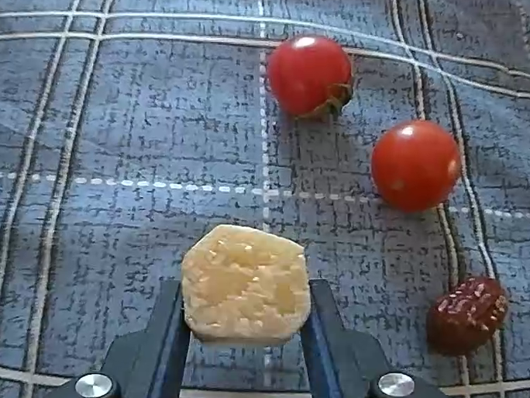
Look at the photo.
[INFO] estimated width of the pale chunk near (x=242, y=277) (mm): 29
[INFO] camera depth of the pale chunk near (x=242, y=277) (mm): 107
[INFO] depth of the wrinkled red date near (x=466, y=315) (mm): 135
